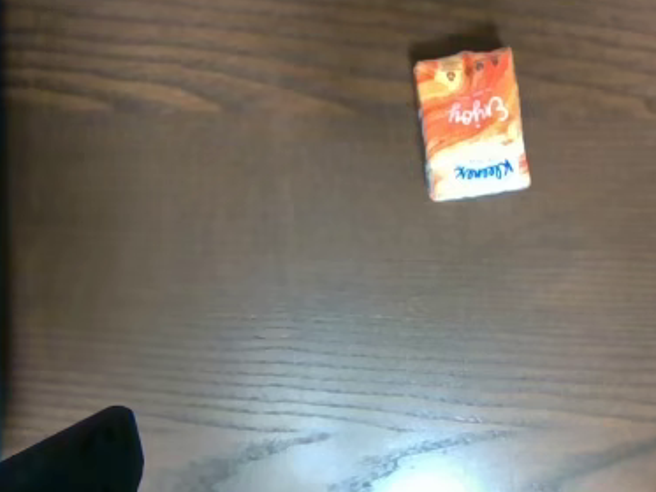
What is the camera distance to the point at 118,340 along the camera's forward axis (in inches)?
13.40

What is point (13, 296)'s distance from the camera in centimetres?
34.4

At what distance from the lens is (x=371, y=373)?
32.7 centimetres

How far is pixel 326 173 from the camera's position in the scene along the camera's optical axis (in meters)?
0.325

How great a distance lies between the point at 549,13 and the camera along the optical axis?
308mm

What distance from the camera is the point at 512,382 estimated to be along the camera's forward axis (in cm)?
31.9

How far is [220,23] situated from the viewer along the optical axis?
0.327m

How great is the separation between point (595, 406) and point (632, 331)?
0.049 meters

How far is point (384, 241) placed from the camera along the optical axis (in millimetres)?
323

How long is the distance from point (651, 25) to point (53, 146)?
0.345 metres

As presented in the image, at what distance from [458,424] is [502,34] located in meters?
0.225

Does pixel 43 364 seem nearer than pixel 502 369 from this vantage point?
No

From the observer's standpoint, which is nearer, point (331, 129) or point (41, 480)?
point (41, 480)

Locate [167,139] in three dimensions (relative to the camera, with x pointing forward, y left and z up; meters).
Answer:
(0.333, 0.087, 0.059)

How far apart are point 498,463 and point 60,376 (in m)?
0.253

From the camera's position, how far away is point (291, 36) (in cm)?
32.4

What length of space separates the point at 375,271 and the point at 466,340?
6.5 cm

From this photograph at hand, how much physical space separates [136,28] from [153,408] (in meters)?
0.213

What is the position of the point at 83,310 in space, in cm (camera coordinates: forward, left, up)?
(34.2, 13.4, -3.6)

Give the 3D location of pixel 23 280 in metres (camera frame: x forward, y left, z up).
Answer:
(0.344, 0.167, -0.019)

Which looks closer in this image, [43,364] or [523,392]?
[523,392]

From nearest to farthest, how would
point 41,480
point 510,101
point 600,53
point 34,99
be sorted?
1. point 41,480
2. point 510,101
3. point 600,53
4. point 34,99

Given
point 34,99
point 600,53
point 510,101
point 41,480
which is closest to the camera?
point 41,480
